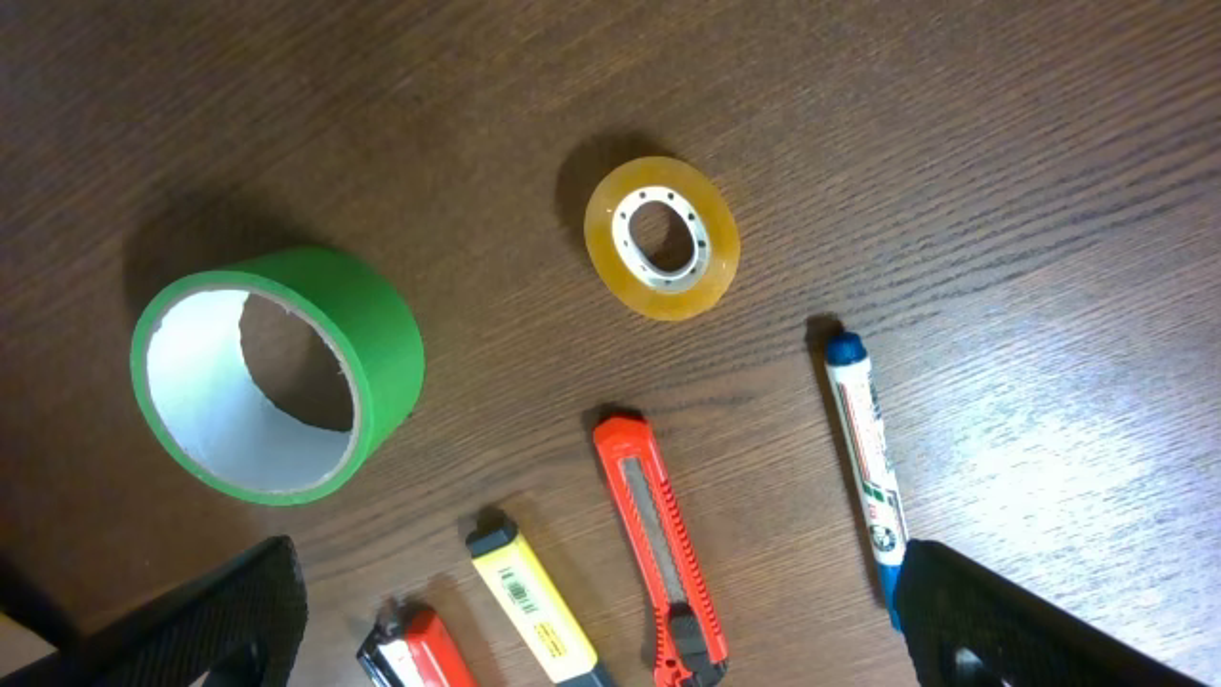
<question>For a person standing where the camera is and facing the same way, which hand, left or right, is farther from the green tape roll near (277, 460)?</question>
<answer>Right.</answer>
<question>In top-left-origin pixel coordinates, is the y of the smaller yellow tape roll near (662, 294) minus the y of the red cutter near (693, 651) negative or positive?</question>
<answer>Negative.</answer>
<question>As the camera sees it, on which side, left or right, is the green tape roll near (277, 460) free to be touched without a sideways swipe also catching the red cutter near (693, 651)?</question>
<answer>Left.</answer>
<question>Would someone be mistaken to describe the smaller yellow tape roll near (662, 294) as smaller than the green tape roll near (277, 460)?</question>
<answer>No.</answer>
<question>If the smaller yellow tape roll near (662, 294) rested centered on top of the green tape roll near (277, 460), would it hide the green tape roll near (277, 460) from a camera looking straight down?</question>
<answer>No.</answer>
